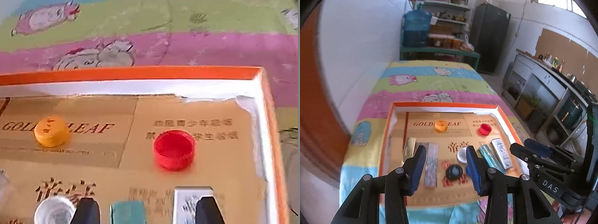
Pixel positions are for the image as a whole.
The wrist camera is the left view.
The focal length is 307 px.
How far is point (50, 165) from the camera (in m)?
0.23
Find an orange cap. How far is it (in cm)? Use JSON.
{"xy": [51, 131], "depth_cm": 24.6}
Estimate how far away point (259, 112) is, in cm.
23.8
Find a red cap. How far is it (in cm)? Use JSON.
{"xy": [174, 149], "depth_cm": 22.4}
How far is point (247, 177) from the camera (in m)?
0.20
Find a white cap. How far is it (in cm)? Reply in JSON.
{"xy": [53, 214], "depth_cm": 19.4}
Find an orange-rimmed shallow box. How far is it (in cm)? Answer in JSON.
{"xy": [273, 126], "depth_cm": 19.8}
